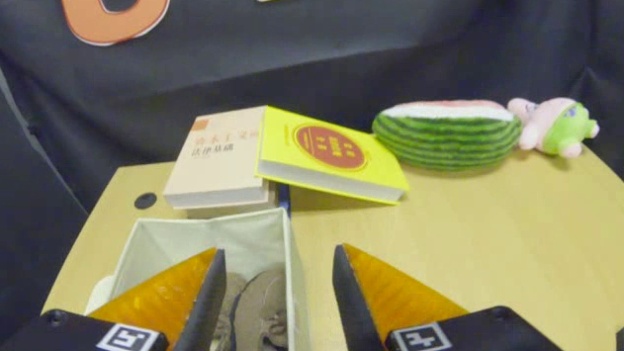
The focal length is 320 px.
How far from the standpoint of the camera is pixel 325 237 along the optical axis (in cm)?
51.6

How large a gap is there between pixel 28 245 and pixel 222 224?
2.287 feet

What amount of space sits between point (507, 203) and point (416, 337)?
1.690 ft

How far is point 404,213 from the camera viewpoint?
528mm

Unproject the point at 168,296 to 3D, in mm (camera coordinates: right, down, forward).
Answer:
(-55, 58, 113)

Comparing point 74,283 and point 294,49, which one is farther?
point 294,49

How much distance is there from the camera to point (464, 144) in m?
0.536

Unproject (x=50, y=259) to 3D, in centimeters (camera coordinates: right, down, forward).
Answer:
(-71.1, 30.8, 66.6)

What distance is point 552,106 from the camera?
0.540 m

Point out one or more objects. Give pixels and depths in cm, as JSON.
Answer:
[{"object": "plush watermelon slice", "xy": [447, 135], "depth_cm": 53.9}, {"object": "white fabric storage box", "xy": [269, 227], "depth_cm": 37.5}, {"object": "small pink-and-green plush toy", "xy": [556, 127], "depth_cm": 51.4}, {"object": "wooden table", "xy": [505, 248], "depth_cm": 42.8}]

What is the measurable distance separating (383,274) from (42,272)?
3.075 ft

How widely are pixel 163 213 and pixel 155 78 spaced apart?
363 mm

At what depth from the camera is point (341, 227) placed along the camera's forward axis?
1.732ft

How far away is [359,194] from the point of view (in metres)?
0.527

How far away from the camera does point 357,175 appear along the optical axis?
1.682 feet

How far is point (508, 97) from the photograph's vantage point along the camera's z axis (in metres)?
0.855

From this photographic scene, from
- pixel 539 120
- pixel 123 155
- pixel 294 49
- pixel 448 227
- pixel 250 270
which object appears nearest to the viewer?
pixel 250 270

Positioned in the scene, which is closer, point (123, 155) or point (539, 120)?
point (539, 120)
